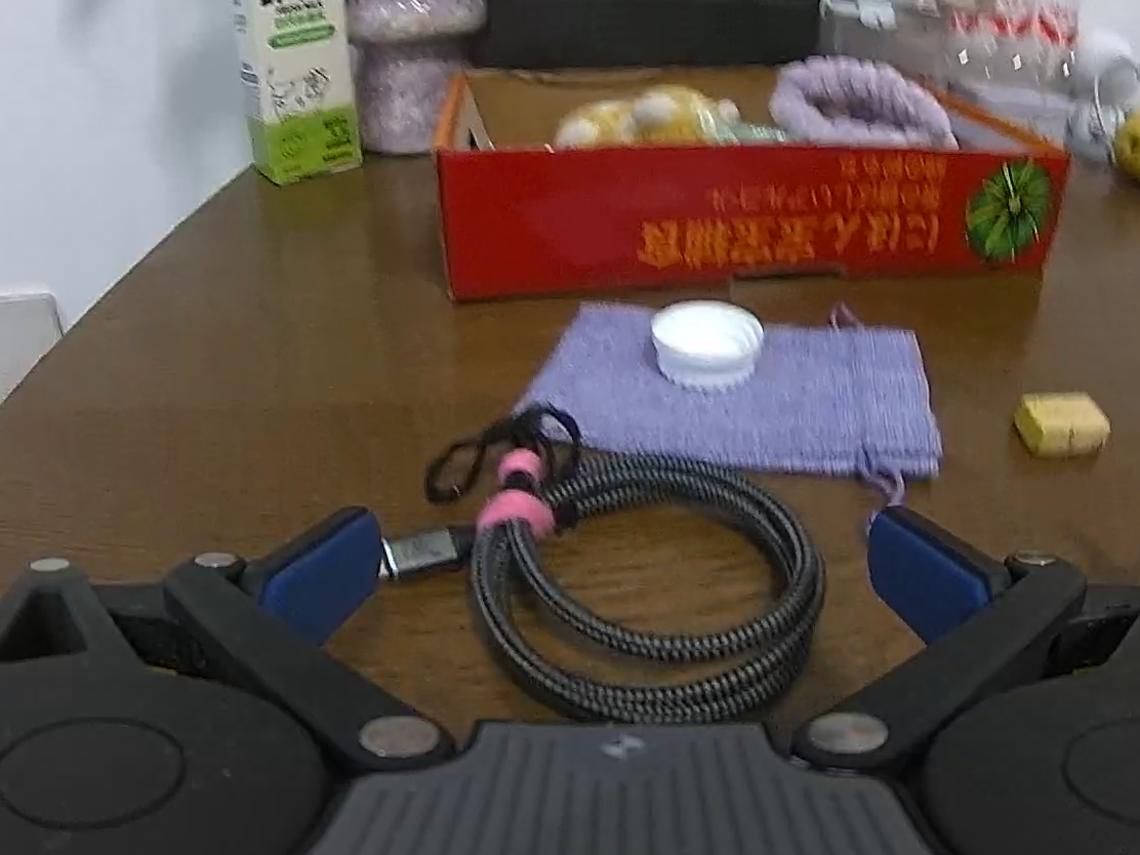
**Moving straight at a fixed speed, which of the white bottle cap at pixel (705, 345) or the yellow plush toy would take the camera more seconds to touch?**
the yellow plush toy

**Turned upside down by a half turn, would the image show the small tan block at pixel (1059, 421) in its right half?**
no

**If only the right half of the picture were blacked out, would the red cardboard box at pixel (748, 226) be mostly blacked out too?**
yes

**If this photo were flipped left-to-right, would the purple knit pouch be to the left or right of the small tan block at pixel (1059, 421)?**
right

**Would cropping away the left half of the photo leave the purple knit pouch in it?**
yes

